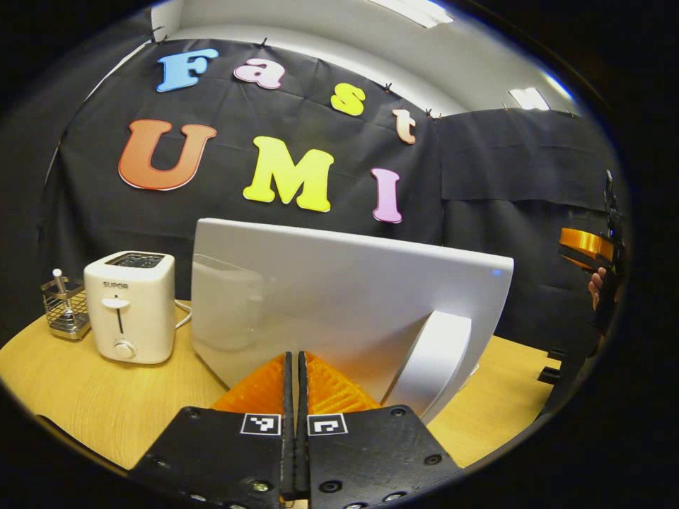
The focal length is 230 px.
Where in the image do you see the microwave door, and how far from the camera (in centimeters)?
(344, 297), 13.8 centimeters

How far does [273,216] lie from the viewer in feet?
2.418

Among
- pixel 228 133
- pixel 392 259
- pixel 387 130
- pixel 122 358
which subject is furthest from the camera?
pixel 387 130

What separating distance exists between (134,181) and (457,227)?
1403 millimetres

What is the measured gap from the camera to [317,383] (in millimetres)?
102

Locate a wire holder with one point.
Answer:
(64, 307)

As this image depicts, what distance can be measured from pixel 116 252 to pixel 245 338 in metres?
0.596

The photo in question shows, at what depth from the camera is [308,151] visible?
780 mm

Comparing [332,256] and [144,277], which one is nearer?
[332,256]

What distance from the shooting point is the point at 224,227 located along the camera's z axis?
0.213m

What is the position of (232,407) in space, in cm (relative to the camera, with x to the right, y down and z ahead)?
(-4.4, 8.0, 7.1)

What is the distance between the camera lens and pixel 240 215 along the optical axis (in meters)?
0.666

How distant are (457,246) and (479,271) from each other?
1.144 meters

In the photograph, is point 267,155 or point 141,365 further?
point 267,155

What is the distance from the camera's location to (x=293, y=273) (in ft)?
0.527

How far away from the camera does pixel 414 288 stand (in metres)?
0.118

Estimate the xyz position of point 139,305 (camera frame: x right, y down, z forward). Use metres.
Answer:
(-0.242, 0.072, 0.191)

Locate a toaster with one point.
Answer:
[130, 307]

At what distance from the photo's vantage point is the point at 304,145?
0.769 m

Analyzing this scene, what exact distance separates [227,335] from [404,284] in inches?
7.65
